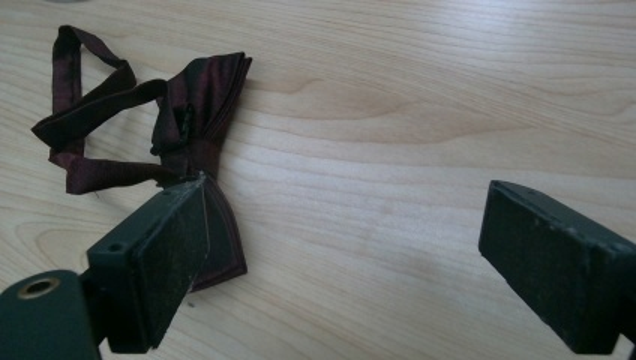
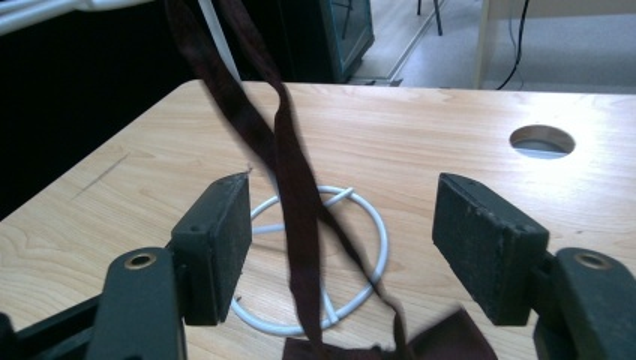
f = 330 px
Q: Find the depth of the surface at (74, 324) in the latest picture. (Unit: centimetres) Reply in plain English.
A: Around 6.2 cm.
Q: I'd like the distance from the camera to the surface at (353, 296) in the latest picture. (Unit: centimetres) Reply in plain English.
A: It's 22.4 cm away.
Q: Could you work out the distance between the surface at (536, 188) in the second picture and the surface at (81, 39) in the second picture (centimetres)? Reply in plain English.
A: About 95.1 cm, straight-line.
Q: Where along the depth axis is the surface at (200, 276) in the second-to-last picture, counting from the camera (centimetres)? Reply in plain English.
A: I'd say 14.2 cm.
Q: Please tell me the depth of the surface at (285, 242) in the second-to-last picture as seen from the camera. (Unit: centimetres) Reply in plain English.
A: Estimated at 14.9 cm.
